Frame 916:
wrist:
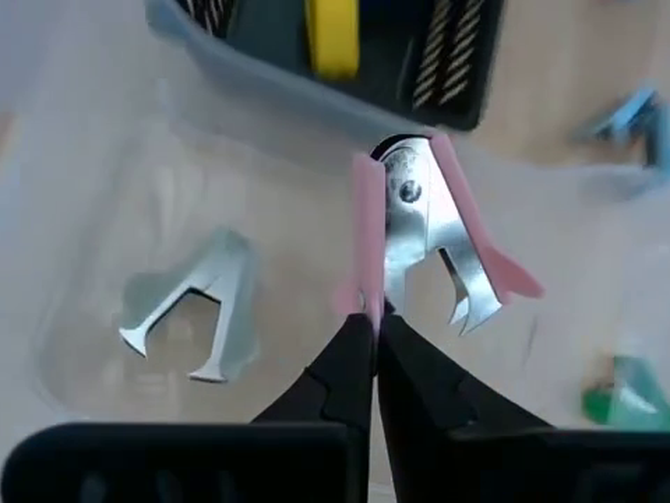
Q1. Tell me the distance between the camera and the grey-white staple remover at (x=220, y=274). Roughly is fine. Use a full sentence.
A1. In camera coordinates, the grey-white staple remover at (x=220, y=274) has a depth of 7 inches.

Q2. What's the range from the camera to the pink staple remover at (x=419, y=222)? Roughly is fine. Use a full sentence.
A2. In this image, the depth of the pink staple remover at (x=419, y=222) is roughly 5 inches.

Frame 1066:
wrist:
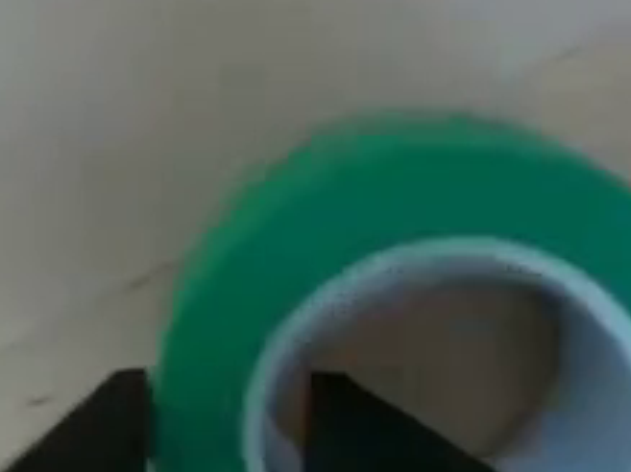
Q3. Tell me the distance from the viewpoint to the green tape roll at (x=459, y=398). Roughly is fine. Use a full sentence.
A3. The distance between the lens and the green tape roll at (x=459, y=398) is 5 inches.

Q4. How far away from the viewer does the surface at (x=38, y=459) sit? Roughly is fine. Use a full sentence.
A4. The camera is separated from the surface at (x=38, y=459) by 3 inches.

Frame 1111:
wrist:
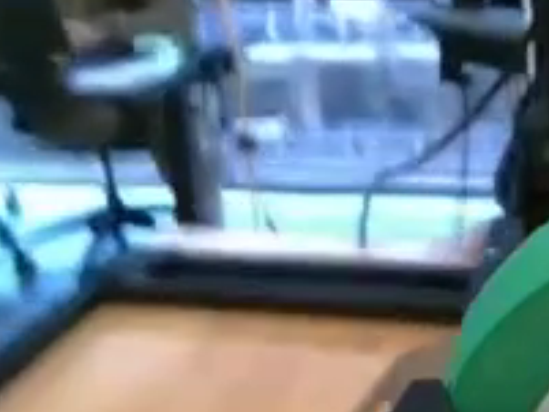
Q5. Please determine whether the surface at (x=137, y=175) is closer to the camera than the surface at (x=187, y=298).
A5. no

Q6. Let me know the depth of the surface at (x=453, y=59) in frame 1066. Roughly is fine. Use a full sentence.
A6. The surface at (x=453, y=59) in frame 1066 appears at a camera distance of 4 inches.

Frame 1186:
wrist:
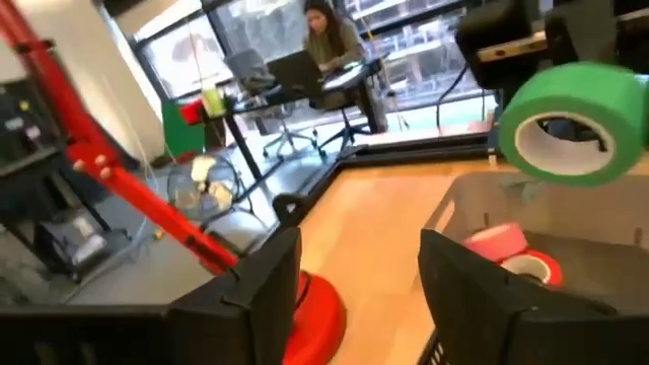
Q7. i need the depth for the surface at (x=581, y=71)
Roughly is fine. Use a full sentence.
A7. The distance between the lens and the surface at (x=581, y=71) is 6 inches.

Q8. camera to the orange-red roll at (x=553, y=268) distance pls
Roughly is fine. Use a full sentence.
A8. In this image, the depth of the orange-red roll at (x=553, y=268) is roughly 12 inches.

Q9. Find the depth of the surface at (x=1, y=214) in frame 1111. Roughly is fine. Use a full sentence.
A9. The camera sees the surface at (x=1, y=214) in frame 1111 at a depth of 139 inches.

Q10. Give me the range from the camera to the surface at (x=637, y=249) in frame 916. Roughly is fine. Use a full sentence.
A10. The camera sees the surface at (x=637, y=249) in frame 916 at a depth of 9 inches.

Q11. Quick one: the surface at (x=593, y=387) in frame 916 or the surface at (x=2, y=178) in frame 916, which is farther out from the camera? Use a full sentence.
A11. Comparing how far the surface at (x=2, y=178) in frame 916 and the surface at (x=593, y=387) in frame 916 are from the camera, the farther is the surface at (x=593, y=387) in frame 916.

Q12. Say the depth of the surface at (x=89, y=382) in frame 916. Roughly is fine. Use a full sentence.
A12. The camera is separated from the surface at (x=89, y=382) in frame 916 by 7 inches.

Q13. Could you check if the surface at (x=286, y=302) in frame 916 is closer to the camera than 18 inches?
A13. yes

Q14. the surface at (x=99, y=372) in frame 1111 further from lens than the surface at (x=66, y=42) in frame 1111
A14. no

